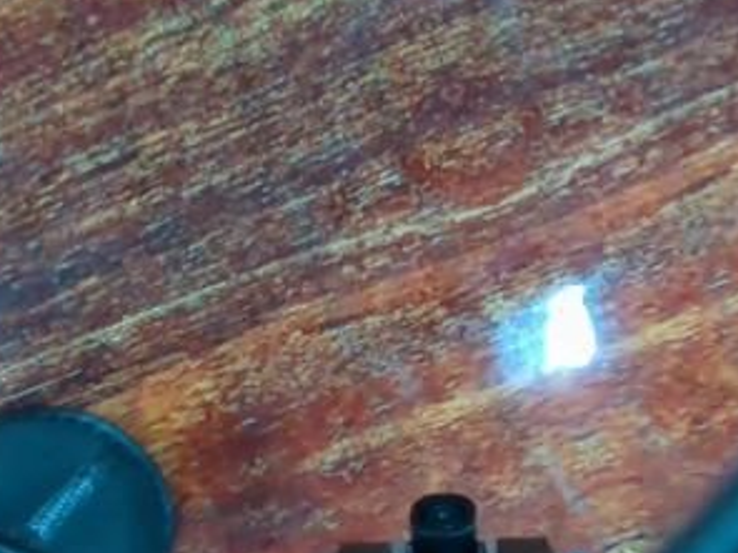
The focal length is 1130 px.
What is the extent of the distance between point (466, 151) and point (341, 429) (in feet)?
0.34

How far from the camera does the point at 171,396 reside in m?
0.39

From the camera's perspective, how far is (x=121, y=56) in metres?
0.36

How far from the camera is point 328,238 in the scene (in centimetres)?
37.0

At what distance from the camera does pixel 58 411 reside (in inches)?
15.27

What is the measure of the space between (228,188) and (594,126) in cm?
11.9

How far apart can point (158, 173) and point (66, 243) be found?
38 mm

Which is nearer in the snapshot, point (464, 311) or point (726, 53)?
point (726, 53)

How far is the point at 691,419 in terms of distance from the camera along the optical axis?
38.0 centimetres

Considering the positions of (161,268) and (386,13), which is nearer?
(386,13)

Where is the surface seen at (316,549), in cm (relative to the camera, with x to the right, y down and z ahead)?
(-1.8, 9.6, 39.9)

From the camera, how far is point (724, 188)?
1.177 feet

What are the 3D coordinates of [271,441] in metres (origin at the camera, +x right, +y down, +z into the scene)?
(-0.033, 0.056, 0.389)

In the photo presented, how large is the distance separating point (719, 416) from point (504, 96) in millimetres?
133

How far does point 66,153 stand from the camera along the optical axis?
366 millimetres

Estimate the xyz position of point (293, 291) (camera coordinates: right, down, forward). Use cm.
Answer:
(-2.5, 0.5, 37.5)

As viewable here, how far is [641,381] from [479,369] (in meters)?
0.06

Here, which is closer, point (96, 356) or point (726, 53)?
point (726, 53)

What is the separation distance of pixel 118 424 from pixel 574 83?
0.621ft

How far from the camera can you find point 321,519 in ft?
1.30

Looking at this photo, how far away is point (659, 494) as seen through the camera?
1.273ft
